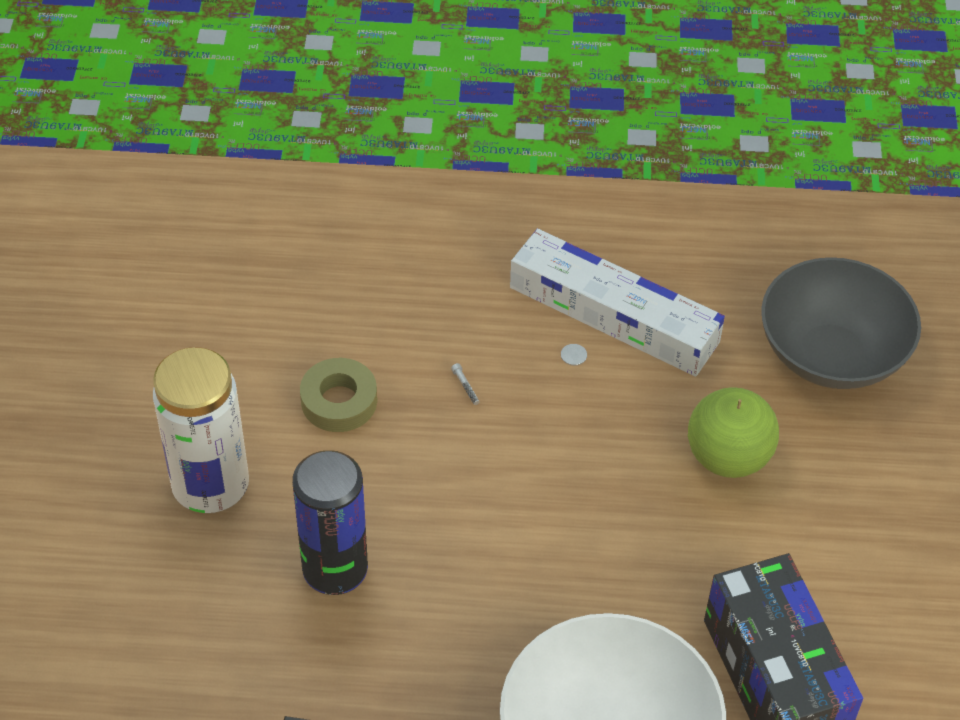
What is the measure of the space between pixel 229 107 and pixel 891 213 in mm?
1217

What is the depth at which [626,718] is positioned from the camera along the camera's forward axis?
1.452m

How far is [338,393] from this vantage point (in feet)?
5.387

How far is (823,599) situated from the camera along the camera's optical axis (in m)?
1.524

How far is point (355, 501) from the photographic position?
142.7cm

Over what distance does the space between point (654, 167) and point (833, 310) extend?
988mm

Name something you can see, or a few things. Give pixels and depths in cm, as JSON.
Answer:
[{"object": "box", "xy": [616, 302], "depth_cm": 165.9}]

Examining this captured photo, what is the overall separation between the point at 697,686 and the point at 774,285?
1.299 ft

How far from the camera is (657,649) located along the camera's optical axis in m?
1.460

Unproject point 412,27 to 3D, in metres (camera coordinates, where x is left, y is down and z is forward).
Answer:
(0.101, -0.495, 2.824)

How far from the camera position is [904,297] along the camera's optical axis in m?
1.661

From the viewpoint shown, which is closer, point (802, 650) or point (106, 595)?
point (802, 650)

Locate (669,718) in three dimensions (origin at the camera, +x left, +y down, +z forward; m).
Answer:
(-0.145, 0.274, 1.449)

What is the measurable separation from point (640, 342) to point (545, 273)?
104 mm

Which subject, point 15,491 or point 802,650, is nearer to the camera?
point 802,650

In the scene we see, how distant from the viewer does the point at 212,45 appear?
279.4 centimetres

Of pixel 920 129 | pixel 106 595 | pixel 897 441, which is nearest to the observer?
pixel 106 595

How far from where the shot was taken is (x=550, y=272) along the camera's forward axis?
1.679m
